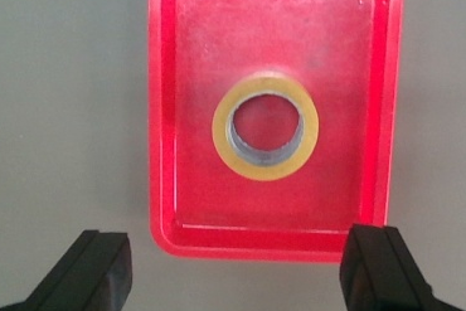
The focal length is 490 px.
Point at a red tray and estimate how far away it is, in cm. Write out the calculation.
Location: (272, 56)
Endpoints: (150, 106), (393, 114)
Apparent span = √((393 - 150)² + (114 - 106)²) = 243 px
True span ≈ 26.4 cm
Depth = focal length · true span / apparent span = 490 · 26.4 / 243 = 53.2 cm
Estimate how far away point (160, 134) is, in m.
0.535
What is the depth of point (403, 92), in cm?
55.2
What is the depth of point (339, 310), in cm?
59.5
